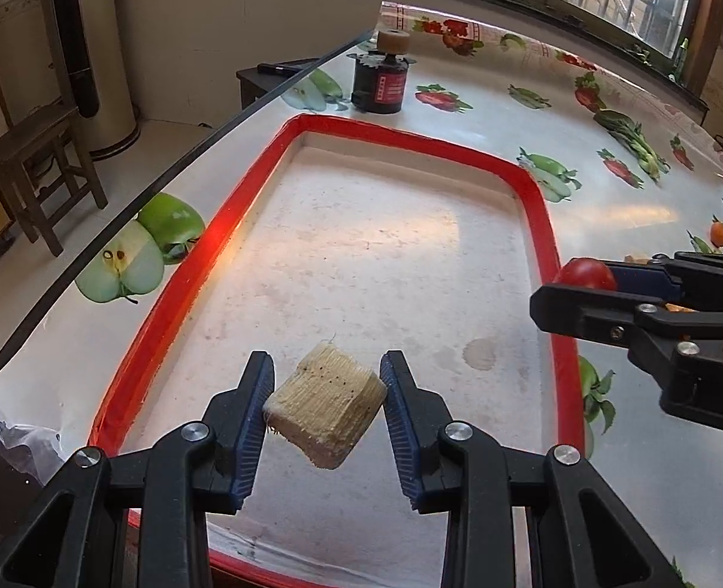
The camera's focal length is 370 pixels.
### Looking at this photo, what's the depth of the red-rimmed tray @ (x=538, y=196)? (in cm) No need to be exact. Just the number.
26

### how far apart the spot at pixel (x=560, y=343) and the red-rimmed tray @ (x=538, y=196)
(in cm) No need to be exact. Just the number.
13

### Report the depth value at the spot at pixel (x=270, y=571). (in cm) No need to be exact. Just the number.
11

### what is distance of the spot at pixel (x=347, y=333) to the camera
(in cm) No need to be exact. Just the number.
19

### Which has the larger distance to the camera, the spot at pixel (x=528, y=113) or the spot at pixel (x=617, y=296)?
spot at pixel (x=528, y=113)

